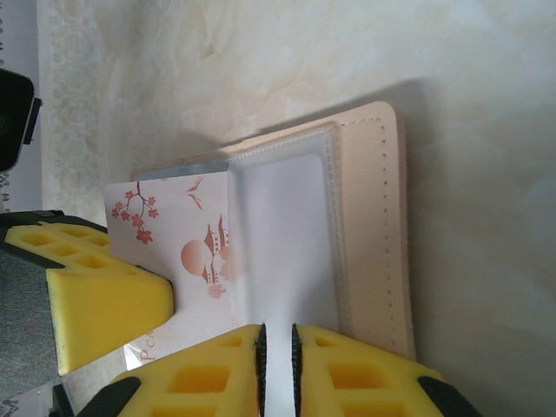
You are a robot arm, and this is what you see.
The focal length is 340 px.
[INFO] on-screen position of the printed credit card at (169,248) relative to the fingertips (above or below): Above.
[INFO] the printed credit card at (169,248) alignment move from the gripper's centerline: Left by 1.6 in; up by 0.2 in.
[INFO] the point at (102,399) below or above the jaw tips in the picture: Below.
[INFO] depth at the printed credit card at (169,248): 5.1 in.
